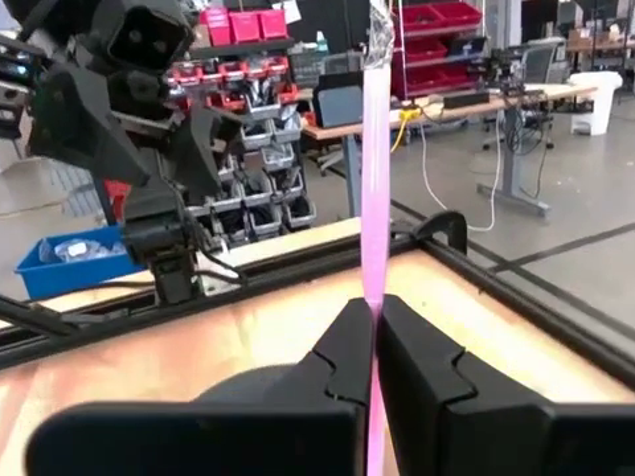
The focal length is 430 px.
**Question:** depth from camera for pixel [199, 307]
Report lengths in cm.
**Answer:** That's 59.1 cm.

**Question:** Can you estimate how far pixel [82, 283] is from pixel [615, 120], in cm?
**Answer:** Looks like 571.2 cm.

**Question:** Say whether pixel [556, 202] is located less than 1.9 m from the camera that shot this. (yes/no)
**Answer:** No

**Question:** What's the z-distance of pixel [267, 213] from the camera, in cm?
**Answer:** Maybe 240.4 cm.

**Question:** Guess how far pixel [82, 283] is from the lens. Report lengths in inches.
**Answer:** The depth is 81.4 in.

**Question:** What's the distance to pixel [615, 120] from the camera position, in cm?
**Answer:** Close to 492.6 cm.

